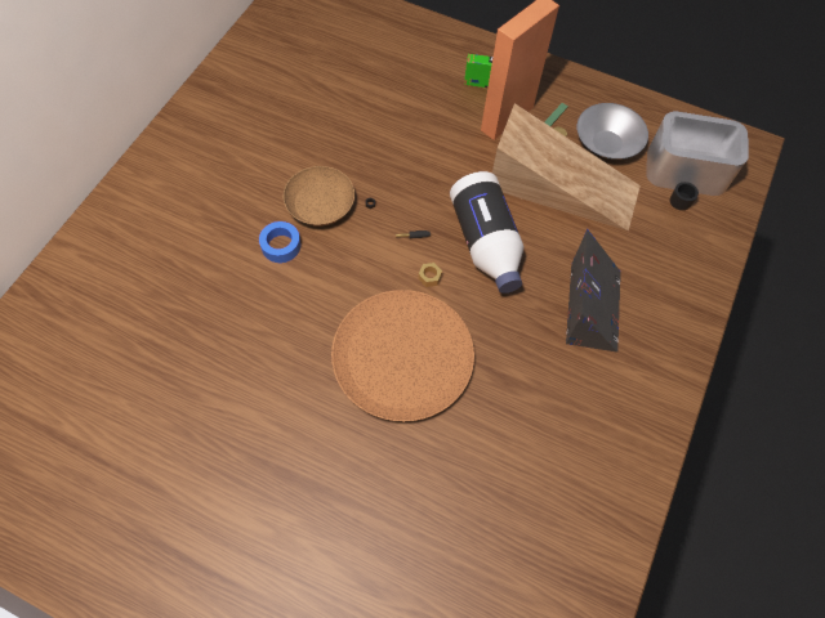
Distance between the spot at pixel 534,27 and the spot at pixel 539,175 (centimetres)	18
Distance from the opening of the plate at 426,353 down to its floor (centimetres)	1
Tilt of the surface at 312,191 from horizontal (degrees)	1
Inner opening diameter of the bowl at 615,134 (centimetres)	9
